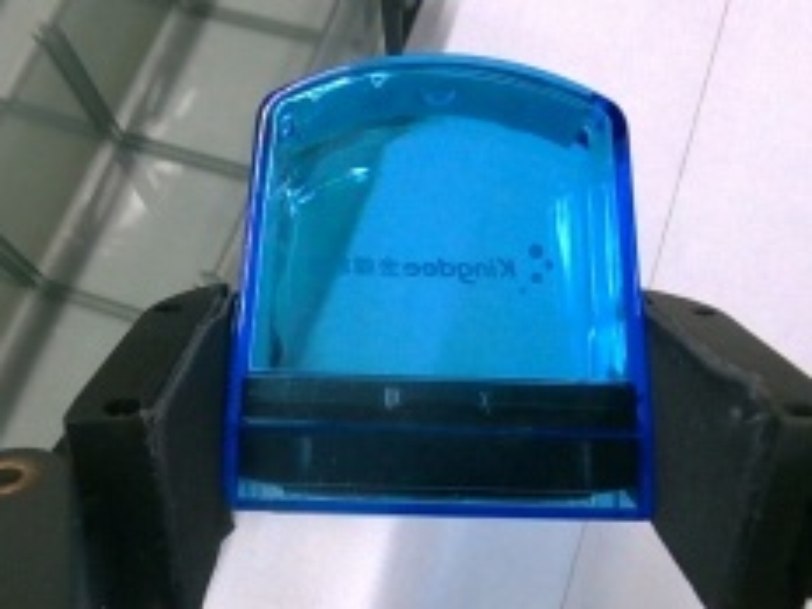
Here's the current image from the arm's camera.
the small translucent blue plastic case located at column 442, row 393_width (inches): 2.0
